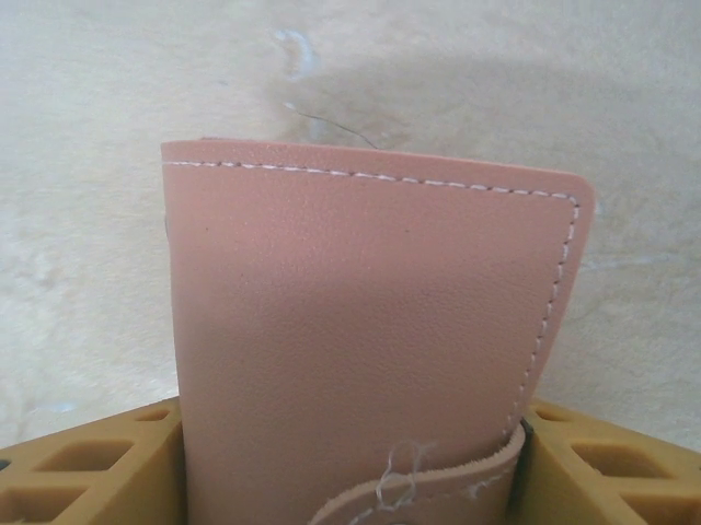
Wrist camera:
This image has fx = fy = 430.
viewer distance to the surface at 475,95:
10.4 centimetres.
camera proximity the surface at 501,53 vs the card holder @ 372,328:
The card holder @ 372,328.
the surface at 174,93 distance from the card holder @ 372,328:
9.8 centimetres.
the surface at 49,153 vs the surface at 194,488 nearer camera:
The surface at 194,488.
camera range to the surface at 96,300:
13.2 centimetres.
